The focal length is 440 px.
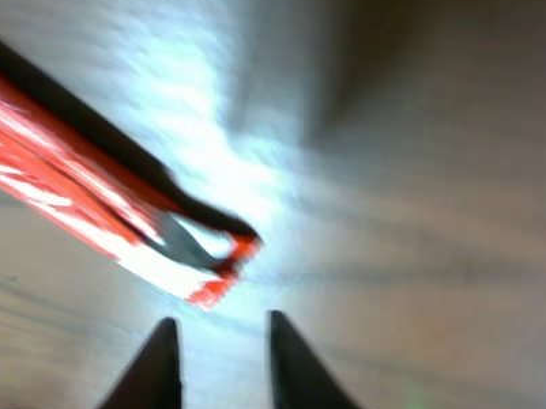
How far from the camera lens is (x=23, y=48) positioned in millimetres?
92

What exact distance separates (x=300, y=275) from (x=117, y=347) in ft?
0.305

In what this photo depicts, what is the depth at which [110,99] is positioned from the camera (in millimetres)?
100

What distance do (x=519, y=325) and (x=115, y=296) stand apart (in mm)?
131

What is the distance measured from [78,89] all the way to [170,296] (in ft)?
0.265

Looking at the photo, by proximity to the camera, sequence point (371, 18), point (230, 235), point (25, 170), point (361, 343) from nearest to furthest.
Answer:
point (371, 18) < point (25, 170) < point (230, 235) < point (361, 343)

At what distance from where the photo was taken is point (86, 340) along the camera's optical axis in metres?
0.180

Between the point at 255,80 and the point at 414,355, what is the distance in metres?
0.115

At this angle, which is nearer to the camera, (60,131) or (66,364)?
(60,131)

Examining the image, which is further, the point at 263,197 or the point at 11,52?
the point at 263,197

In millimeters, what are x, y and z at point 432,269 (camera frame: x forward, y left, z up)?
(131, -44, -18)

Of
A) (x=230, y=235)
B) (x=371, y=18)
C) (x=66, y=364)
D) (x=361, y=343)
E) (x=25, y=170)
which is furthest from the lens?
(x=66, y=364)

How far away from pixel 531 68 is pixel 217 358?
14.3cm

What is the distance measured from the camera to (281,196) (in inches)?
4.62

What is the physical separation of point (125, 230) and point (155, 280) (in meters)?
0.023

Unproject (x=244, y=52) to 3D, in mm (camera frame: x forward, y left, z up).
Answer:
(91, 6, 32)

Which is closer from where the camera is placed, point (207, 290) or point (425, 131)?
point (425, 131)

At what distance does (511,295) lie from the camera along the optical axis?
0.445ft

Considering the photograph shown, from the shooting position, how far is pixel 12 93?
0.319 feet

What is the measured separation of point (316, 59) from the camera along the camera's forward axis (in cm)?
9.1

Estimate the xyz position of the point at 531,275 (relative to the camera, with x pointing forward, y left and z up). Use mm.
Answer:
(129, -69, -19)

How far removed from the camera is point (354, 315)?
0.491 feet

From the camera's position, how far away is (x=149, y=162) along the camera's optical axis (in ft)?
0.369
